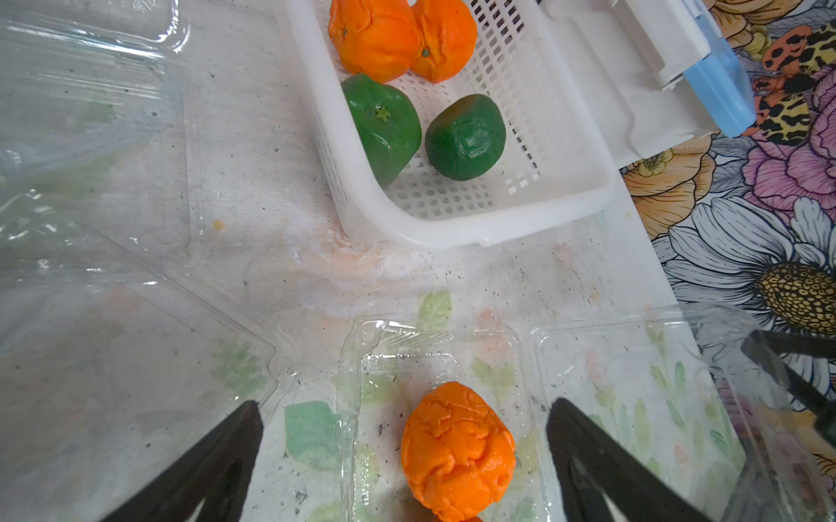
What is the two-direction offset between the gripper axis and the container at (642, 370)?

Right: 29.5 centimetres, then down: 20.3 centimetres.

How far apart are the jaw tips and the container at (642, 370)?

41.2 centimetres.

